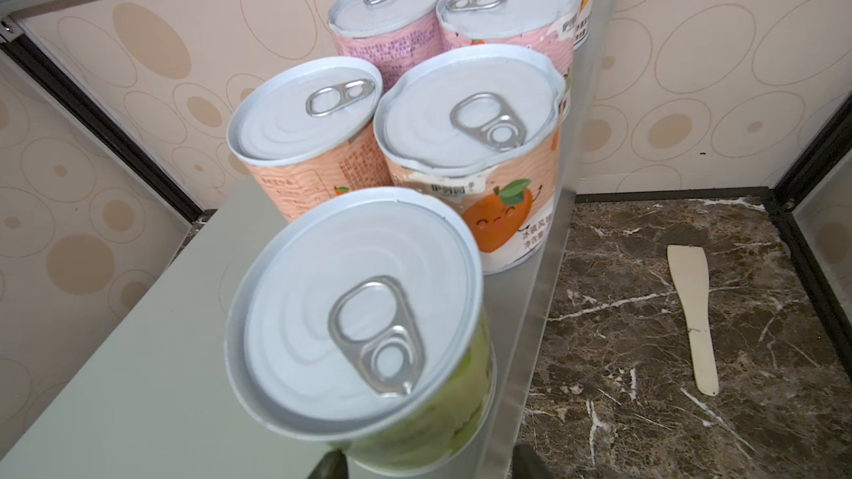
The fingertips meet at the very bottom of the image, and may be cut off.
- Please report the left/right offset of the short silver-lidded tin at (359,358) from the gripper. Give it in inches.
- Looks like 0.6 inches left.
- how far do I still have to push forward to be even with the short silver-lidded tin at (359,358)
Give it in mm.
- About 6 millimetres, forward only.
